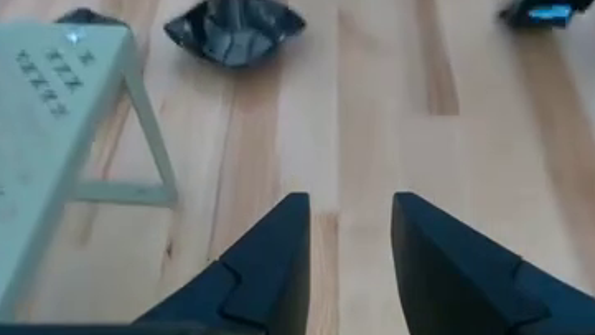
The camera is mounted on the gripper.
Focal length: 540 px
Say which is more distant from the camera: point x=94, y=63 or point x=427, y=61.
point x=427, y=61
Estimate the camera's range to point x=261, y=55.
41.4 cm
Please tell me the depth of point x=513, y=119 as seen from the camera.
37.5 cm
